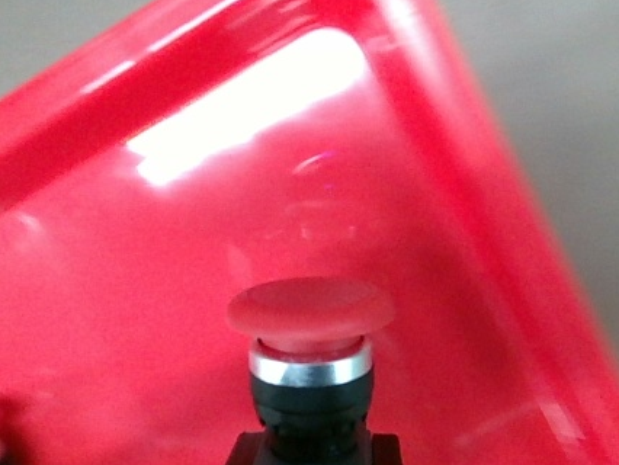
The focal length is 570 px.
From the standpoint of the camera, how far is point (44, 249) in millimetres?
214

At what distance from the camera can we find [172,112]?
0.667 ft

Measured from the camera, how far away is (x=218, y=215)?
0.686ft

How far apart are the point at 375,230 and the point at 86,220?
0.347 ft

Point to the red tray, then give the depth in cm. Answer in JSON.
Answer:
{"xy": [464, 116], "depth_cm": 17.4}

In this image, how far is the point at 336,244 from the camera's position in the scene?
0.685ft

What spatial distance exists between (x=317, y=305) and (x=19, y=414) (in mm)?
162

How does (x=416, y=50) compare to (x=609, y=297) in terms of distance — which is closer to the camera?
(x=416, y=50)

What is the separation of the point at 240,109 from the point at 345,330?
0.354 feet

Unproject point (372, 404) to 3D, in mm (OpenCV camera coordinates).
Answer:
(25, 68, 219)

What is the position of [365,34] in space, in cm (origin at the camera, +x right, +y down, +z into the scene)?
(1.9, -6.6, 19.0)

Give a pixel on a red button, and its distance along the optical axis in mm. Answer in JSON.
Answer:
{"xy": [308, 334], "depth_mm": 119}

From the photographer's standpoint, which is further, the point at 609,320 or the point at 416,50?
the point at 609,320

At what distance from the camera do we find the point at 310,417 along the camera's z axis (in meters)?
0.12

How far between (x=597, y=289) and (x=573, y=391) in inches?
1.62

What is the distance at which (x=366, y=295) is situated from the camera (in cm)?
13.5

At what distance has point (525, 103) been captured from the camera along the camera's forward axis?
0.653 ft

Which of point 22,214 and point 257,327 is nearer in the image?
point 257,327

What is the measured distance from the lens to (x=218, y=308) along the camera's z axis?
0.21 m
